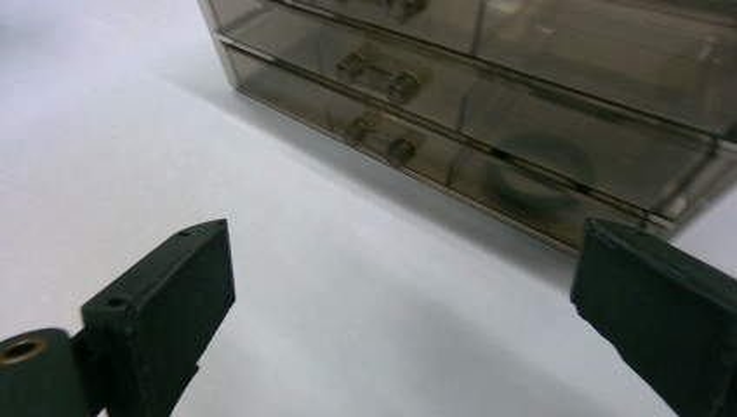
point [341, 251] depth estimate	166 mm.
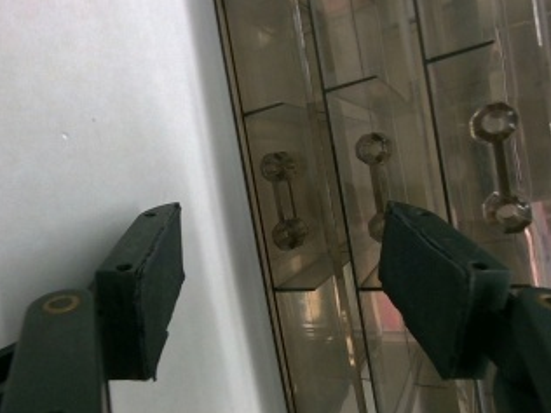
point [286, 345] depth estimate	153 mm.
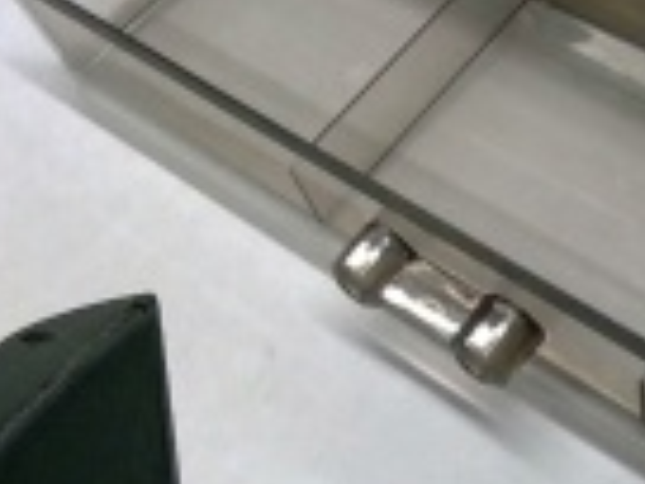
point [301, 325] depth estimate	184 mm.
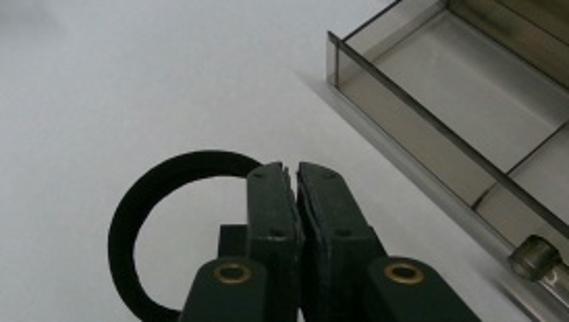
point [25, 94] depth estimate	204 mm.
